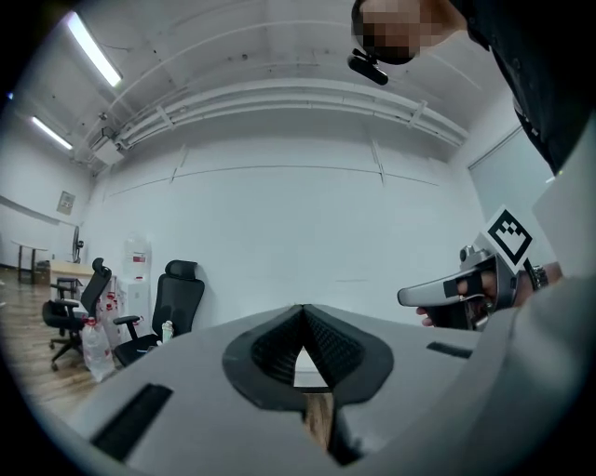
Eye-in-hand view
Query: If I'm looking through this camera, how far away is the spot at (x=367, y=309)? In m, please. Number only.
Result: 1.047
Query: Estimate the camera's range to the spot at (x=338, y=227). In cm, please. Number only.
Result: 121.9
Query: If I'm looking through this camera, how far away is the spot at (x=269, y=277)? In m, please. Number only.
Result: 1.125
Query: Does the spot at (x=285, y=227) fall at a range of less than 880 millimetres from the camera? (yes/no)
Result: No.
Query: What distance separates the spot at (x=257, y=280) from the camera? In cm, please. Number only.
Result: 112.0
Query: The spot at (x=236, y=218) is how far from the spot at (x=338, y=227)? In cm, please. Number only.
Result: 94.9
